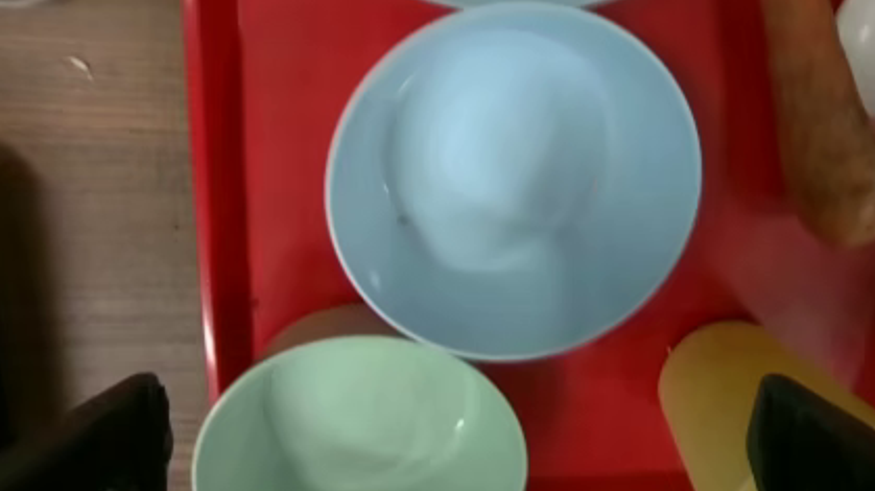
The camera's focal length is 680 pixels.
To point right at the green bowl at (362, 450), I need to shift 44 mm to the left and 164 mm down.
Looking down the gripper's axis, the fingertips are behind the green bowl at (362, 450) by 137 mm.
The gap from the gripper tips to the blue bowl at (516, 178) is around 167 mm.
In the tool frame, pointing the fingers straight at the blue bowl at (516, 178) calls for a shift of 20 mm to the right and 44 mm down.
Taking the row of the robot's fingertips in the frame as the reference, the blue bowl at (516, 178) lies above it.
